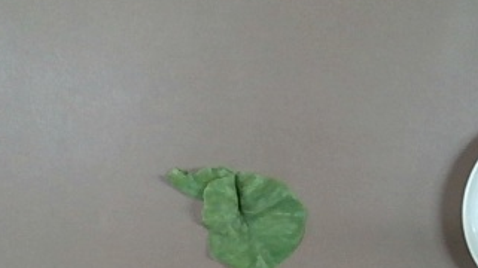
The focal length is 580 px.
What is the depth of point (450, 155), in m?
0.592
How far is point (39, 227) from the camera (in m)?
0.596
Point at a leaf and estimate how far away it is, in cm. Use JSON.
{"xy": [255, 221], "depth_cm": 58.4}
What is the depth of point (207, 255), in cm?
59.9
